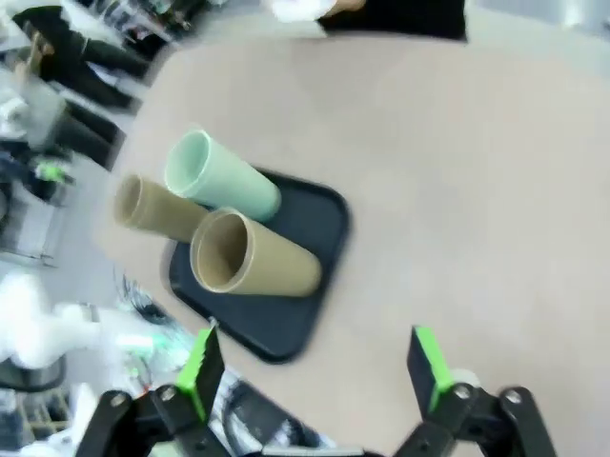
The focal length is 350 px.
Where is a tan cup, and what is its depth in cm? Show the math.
Location: (225, 262)
Endpoints: (237, 294), (271, 232)
Size in the image = √((271 - 237)² + (294 - 232)²) = 71 px
Real size ≈ 7.6 cm
Depth = focal length × real size / size in the image = 350 × 7.6 / 71 = 37.5 cm
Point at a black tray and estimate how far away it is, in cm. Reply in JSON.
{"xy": [274, 326], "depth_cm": 49.3}
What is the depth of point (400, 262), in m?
0.42
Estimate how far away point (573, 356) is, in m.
0.28
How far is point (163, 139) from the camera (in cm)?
77.1
